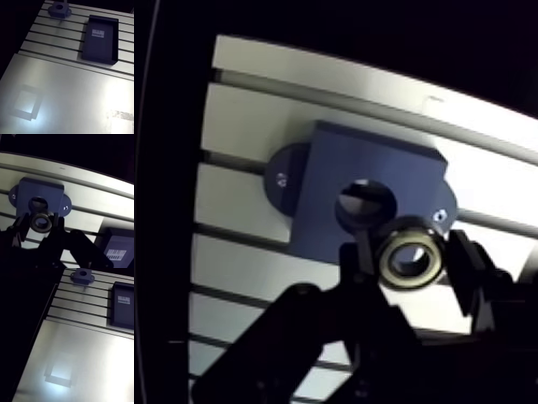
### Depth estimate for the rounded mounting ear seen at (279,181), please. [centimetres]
23.7 cm

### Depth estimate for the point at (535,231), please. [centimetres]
27.3 cm

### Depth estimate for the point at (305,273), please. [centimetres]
27.6 cm

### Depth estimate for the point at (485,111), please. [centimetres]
23.2 cm

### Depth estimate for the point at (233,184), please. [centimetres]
25.0 cm

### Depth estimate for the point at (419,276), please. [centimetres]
17.5 cm

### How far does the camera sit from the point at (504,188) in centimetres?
25.2 cm

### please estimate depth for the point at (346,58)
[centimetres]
22.2 cm

